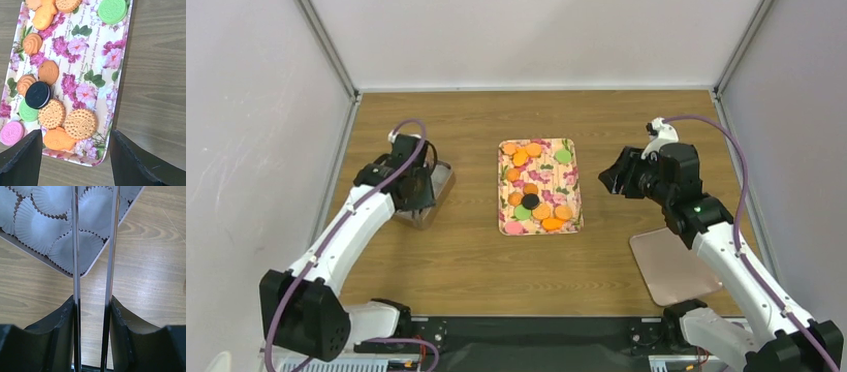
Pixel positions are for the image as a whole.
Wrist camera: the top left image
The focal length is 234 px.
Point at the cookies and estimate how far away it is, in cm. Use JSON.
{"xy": [52, 114], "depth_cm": 37.0}
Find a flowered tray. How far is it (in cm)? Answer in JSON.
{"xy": [120, 54], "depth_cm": 34.1}
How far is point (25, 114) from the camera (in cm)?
40.0
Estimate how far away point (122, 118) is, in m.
0.33
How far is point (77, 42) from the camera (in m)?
0.38
